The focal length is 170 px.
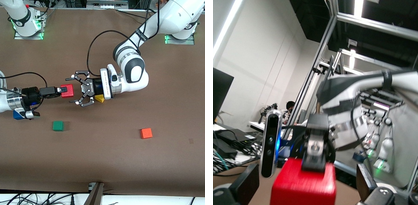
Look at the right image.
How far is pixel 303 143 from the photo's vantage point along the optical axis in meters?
0.309

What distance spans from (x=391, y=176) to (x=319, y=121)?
2047mm

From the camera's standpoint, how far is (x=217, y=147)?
0.902 meters

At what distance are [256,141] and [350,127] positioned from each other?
1024mm

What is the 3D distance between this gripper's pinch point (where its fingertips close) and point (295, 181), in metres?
0.072

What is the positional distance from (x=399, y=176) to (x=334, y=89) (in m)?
1.906

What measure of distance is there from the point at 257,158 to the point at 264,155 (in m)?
0.831

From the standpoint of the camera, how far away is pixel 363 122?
0.436 metres

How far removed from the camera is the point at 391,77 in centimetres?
46.5

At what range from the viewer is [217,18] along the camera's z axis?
2.550 m

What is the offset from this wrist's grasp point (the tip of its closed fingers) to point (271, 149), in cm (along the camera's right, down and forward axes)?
(-6.9, 1.9, 12.4)

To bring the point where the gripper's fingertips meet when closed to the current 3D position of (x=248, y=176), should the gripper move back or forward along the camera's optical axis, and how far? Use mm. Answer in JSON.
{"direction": "back", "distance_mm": 34}

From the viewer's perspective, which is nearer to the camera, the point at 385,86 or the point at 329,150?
the point at 329,150

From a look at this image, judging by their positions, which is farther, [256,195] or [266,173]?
[256,195]

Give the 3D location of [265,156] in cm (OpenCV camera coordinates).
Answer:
(-8.7, 9.4, 28.5)

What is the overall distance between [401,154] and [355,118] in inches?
78.68

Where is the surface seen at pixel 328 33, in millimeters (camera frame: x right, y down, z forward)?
(106, -582, 1398)

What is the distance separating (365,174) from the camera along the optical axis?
0.410ft

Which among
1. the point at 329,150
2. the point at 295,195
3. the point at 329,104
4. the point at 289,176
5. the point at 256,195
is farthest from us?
the point at 256,195

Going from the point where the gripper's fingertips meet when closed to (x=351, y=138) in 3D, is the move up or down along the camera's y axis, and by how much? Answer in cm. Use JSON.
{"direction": "down", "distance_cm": 2.6}

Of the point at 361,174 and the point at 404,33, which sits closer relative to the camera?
the point at 361,174

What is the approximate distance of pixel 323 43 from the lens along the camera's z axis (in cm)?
138.0

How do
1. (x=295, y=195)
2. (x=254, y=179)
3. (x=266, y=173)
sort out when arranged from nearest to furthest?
(x=254, y=179)
(x=295, y=195)
(x=266, y=173)

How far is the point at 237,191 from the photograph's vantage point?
0.113 meters

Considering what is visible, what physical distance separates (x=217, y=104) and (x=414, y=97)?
1.177 m

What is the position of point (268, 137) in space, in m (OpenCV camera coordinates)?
(-0.084, 0.061, 0.293)

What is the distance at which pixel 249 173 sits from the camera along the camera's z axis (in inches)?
5.10
